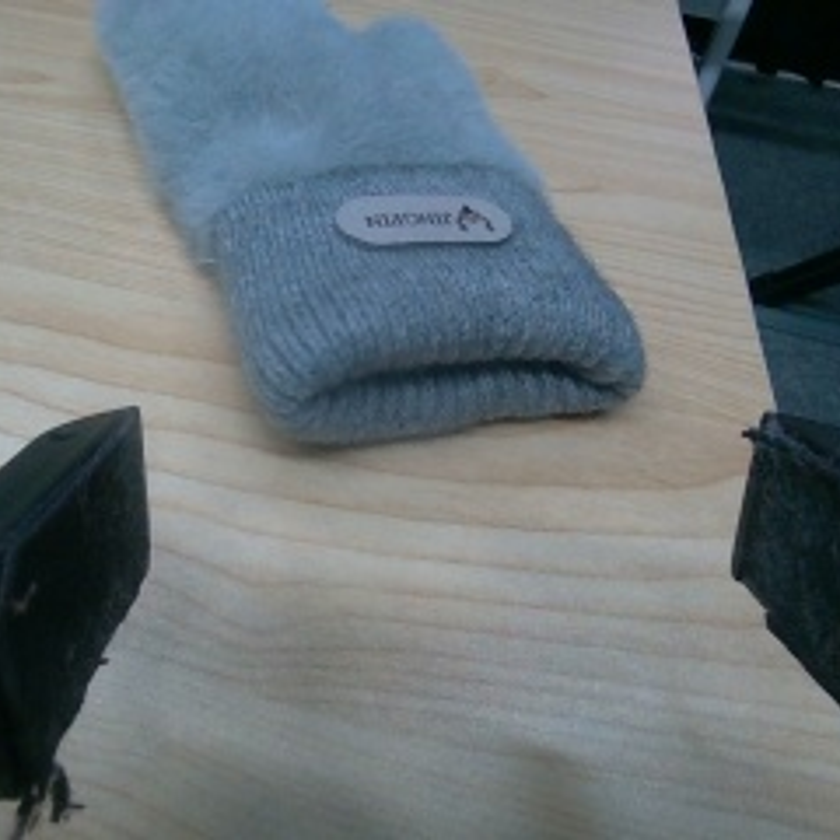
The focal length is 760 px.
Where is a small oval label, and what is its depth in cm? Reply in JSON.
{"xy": [386, 218], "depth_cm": 15.4}
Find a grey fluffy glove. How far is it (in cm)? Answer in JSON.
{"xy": [425, 313], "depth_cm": 13.9}
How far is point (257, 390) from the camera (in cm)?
13.8
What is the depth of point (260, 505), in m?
0.145
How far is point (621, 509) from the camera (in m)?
0.154
